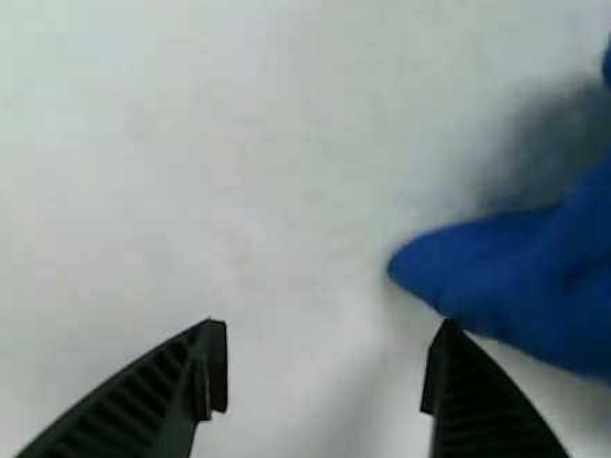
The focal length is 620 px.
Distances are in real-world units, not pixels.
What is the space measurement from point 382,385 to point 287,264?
39 millimetres

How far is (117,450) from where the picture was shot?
9.0 cm

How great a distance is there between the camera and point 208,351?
0.398 feet

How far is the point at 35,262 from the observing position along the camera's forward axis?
140 millimetres

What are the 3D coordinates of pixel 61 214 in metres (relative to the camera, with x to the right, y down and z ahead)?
(-0.055, -0.003, 0.138)

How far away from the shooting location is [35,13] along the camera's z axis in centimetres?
12.6

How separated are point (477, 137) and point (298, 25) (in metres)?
0.04

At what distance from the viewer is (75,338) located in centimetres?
14.6

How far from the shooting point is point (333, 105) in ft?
0.44

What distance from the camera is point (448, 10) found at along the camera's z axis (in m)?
0.13

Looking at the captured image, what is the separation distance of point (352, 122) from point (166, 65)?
4.1 cm

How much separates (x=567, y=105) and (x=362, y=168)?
44 millimetres

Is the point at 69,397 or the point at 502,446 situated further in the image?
the point at 69,397

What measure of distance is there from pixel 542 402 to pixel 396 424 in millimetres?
36

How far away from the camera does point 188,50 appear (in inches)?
5.11

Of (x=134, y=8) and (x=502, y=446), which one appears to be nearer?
(x=502, y=446)

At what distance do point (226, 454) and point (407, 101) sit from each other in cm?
9.8

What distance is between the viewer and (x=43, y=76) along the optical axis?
0.13 metres

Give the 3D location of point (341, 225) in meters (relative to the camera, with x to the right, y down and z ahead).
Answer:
(0.008, -0.001, 0.142)

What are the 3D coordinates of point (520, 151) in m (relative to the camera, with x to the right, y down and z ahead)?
(0.046, -0.017, 0.140)

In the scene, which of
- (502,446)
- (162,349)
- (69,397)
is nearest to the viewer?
(502,446)

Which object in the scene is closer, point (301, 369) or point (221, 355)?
point (221, 355)

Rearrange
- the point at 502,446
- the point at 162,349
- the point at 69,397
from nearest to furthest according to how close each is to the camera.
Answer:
the point at 502,446 < the point at 162,349 < the point at 69,397
